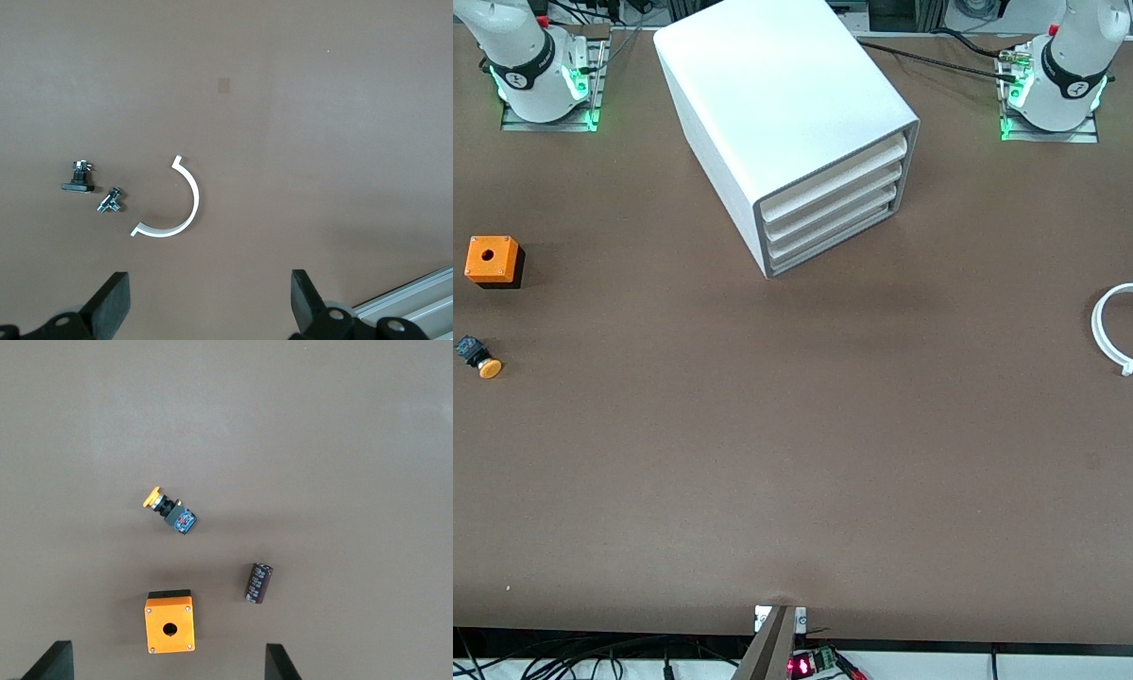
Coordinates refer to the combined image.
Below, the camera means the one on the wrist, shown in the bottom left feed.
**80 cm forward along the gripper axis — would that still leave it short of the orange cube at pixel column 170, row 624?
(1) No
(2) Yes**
1

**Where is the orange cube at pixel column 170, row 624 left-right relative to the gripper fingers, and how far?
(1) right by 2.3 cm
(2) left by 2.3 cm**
2

